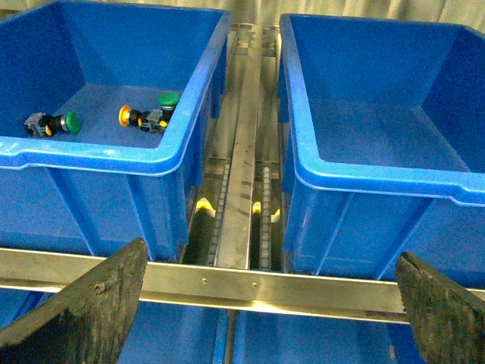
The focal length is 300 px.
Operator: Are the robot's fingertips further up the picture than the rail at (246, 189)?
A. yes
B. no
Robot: B.
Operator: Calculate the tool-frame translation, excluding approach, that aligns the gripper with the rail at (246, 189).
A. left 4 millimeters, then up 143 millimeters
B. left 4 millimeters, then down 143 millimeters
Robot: B.
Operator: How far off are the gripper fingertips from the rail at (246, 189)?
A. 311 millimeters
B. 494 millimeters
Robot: A.
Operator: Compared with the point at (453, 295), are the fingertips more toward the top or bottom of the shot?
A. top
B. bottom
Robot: A.
